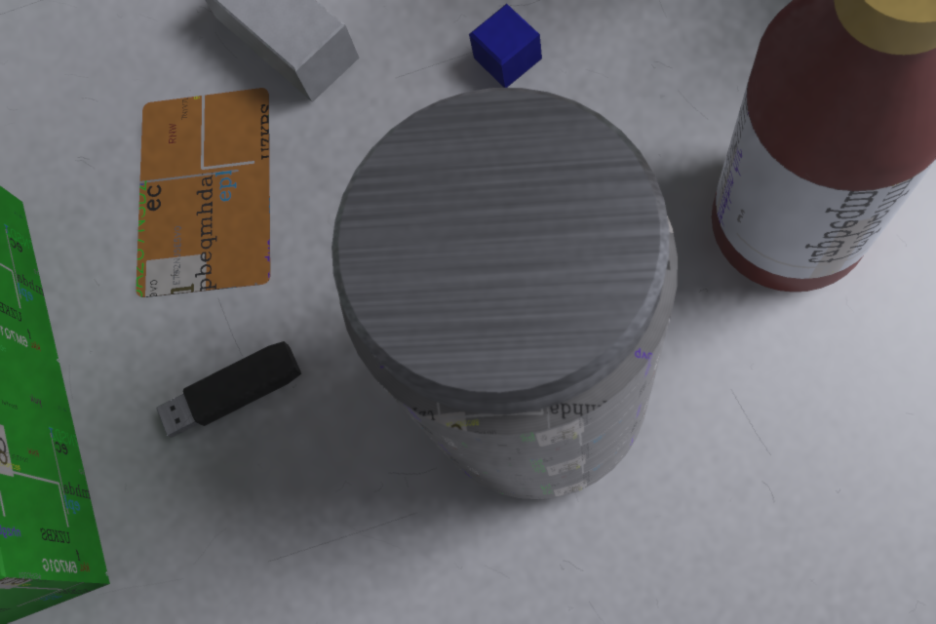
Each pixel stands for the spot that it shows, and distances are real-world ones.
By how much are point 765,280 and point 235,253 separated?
7.87 inches

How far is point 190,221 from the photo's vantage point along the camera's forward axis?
1.264 ft

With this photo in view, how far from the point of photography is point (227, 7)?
0.38 m

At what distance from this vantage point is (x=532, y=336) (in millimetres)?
198

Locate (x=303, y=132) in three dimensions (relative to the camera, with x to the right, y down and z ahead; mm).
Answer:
(-66, -73, 392)

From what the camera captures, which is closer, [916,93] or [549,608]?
[916,93]

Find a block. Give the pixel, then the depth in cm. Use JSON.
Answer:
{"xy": [506, 46], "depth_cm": 37.0}

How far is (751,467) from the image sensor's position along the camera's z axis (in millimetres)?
331

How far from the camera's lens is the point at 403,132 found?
0.22m

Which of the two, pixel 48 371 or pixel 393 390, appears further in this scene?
pixel 48 371

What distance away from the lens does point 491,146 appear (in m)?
0.21

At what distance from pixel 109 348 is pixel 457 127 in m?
0.22

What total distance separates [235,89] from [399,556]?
0.20 meters

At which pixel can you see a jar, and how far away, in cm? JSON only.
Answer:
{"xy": [510, 284], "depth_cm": 20.2}

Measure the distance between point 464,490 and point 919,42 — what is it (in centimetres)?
20.2

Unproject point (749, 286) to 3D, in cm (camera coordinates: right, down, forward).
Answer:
(10.2, -0.9, 35.0)

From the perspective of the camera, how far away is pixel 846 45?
233 millimetres

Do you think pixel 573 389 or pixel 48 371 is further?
pixel 48 371

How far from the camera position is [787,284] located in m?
0.34
